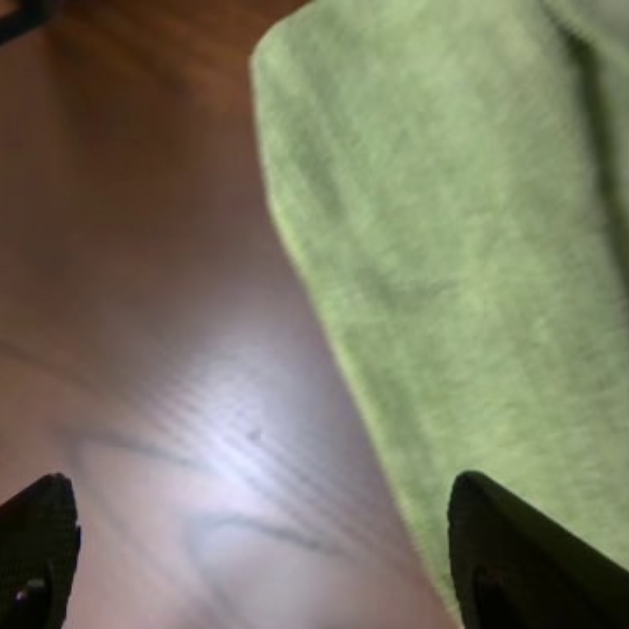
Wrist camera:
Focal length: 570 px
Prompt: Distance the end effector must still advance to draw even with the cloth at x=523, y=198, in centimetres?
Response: 17.5 centimetres.

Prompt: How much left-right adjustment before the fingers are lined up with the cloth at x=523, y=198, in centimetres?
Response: Right 11.6 centimetres.

